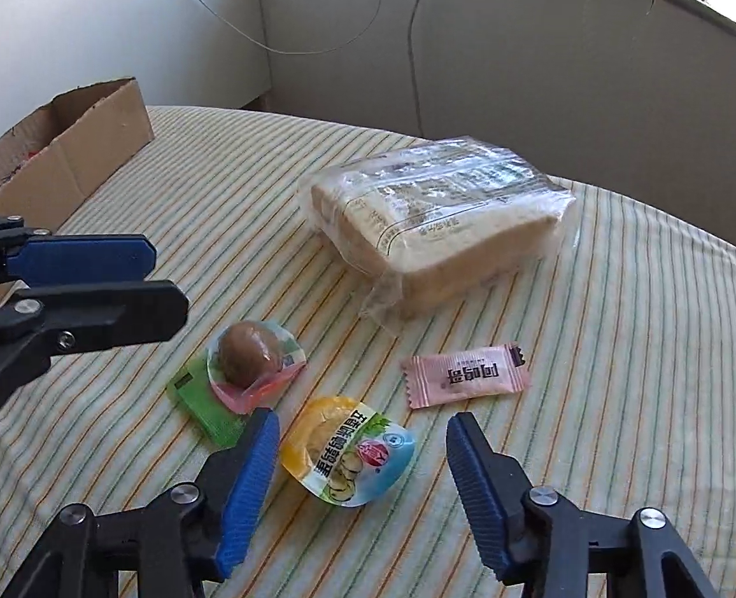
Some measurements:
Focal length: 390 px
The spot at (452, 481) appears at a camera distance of 12.4cm.
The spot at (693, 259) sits 18.8cm from the camera.
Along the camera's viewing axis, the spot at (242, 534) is 7.2cm out.
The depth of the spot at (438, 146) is 20.5cm.
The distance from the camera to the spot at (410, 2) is 45.3cm.
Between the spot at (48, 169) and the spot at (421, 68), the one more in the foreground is the spot at (48, 169).
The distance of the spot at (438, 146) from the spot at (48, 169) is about 26.0cm.
